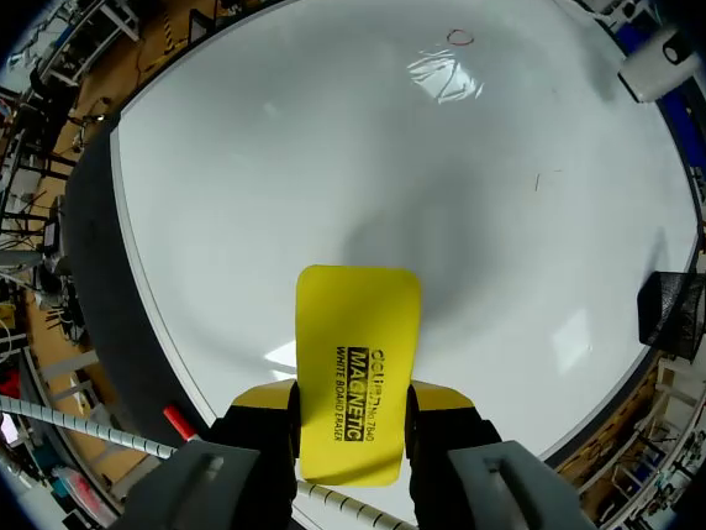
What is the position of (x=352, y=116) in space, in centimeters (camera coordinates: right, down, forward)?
(0.0, -11.0, 17.1)

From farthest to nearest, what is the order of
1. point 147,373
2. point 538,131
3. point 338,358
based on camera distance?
point 147,373
point 538,131
point 338,358

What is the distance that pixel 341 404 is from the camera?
95 mm

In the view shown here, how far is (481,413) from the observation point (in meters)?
0.168

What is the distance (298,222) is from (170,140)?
160 mm

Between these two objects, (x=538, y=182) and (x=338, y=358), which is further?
(x=538, y=182)

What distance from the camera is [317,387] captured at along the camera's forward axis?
95 mm

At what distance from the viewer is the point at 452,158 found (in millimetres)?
168

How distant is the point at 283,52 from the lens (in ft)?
0.572

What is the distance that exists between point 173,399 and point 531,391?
33.0cm

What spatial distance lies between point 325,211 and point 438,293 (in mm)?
94

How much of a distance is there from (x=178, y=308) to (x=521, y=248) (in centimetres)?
27.5

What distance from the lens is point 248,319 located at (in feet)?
0.574

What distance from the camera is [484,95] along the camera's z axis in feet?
0.545

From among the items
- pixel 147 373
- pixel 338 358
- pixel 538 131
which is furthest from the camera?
pixel 147 373

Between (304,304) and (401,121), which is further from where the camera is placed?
(401,121)

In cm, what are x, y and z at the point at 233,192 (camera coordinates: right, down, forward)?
(-8.9, -5.5, 17.5)

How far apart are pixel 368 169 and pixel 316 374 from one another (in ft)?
0.442

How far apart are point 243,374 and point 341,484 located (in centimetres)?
11.6

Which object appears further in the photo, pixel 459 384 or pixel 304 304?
pixel 459 384

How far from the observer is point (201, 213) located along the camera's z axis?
177 mm

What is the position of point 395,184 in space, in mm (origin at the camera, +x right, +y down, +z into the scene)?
(29, -55, 170)

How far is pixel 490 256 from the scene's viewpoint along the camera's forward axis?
0.167 metres
